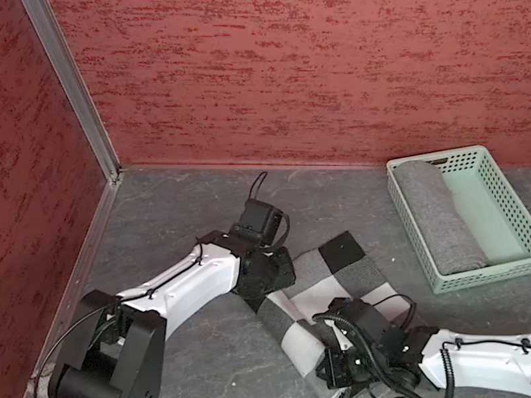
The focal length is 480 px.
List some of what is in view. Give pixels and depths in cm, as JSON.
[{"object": "grey knitted scarf", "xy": [426, 186], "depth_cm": 108.8}]
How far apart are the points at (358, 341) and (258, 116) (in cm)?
64.6
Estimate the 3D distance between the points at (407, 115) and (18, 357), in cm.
94.6
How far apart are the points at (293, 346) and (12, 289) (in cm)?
52.0
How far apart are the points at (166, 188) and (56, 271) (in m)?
0.308
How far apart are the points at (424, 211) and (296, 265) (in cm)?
30.0
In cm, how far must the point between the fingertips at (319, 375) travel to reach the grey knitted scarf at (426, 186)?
47.8
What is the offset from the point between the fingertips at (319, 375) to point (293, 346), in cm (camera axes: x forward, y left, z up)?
0.8, 4.8, 5.1
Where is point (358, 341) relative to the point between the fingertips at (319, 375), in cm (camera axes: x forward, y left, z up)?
-18.7, -5.6, 11.1
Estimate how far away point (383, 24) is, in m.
0.952
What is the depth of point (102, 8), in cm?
94.0
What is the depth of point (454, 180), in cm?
120.1
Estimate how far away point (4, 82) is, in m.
0.846
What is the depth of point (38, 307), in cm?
96.4
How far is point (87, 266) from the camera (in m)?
1.081
